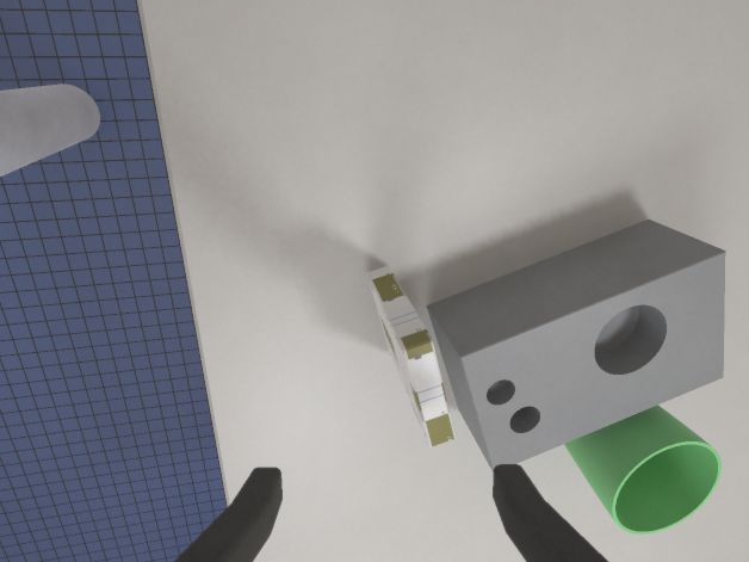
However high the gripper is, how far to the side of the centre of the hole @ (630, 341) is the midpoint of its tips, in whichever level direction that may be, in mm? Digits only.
129
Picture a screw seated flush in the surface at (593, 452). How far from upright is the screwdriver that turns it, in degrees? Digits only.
86
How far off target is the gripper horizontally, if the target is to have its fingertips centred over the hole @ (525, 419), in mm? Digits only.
84
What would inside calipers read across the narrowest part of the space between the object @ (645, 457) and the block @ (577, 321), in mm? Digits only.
12
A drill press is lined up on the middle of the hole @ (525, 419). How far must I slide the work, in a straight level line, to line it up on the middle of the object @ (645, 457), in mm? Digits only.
92
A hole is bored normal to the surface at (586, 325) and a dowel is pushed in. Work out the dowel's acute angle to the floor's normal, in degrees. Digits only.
0
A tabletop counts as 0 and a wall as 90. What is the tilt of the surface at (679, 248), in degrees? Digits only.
90
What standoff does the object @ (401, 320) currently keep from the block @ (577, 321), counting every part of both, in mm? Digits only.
14
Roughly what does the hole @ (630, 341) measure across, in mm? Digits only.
38
